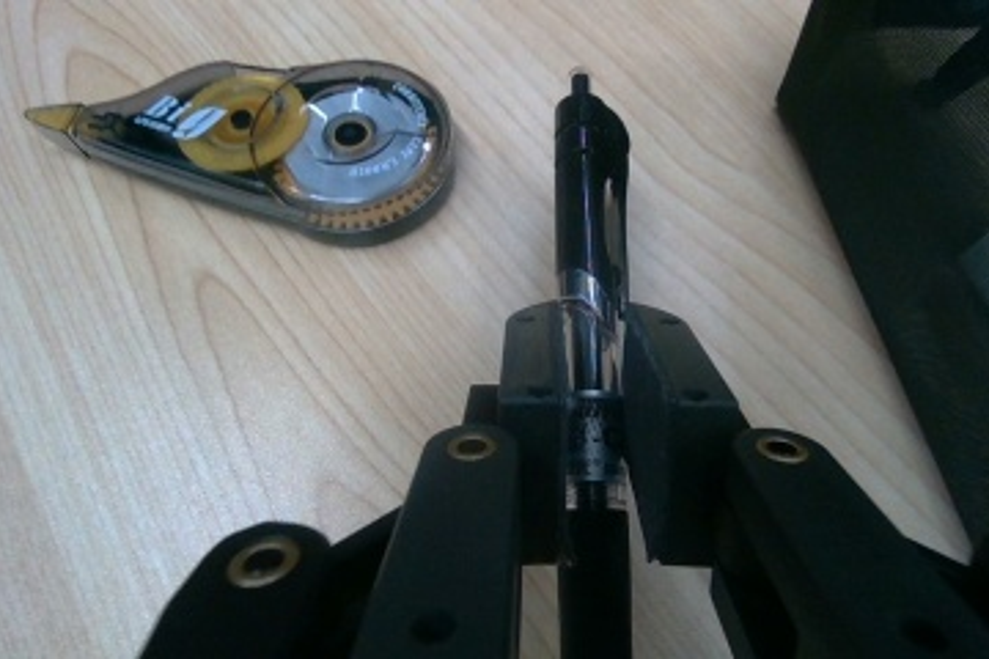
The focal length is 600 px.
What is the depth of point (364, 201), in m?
0.136
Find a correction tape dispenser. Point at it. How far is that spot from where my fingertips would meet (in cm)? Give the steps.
Where the fingertips would meet: pixel (579, 363), depth ~ 11.2 cm
Correction tape dispenser: pixel (311, 144), depth ~ 14.1 cm
Ahead = object depth - fingertip depth = 14.1 - 11.2 = 2.9 cm
Right of the fingertips ~ -6.1 cm
Down from the fingertips ~ -5.0 cm
Distance = sqrt(ahead**2 + right**2 + down**2) = sqrt(2.9**2 + (-6.1)**2 + (-5.0)**2) = 8.4 cm
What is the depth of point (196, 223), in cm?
14.6
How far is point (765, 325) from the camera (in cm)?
14.1
